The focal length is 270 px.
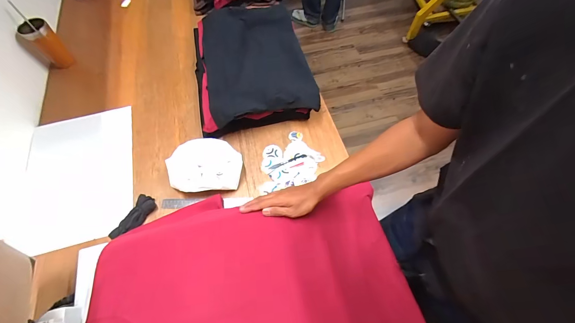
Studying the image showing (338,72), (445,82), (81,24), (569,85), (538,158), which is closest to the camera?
(569,85)

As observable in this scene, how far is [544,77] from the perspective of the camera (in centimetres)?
24.0

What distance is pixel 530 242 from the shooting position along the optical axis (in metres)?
0.277

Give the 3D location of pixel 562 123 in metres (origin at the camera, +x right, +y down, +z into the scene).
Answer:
(0.239, -0.033, 0.232)

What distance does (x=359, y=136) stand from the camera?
172.9 centimetres

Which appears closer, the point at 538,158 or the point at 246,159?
the point at 538,158

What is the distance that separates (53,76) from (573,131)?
1324 mm

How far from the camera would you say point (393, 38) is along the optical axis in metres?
2.261

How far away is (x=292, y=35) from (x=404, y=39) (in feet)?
5.677

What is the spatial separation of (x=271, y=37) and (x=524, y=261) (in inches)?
34.80

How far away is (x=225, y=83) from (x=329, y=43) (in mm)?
1687

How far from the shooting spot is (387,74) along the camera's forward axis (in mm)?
2054

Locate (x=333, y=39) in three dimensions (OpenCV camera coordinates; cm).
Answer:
(38.3, -102.6, 224.1)

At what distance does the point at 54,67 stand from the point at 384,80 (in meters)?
1.914

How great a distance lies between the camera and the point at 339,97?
1902mm

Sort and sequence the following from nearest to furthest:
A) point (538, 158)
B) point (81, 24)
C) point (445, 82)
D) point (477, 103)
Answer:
point (538, 158), point (477, 103), point (445, 82), point (81, 24)

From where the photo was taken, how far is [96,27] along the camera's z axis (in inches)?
41.89

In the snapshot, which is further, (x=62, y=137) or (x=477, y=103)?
(x=62, y=137)

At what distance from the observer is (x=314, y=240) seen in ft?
2.190

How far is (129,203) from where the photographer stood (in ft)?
2.485

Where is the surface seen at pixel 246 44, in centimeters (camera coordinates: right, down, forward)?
(-13.4, -38.4, 88.1)

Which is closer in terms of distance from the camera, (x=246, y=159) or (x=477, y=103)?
(x=477, y=103)

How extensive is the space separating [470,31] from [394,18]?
8.190ft
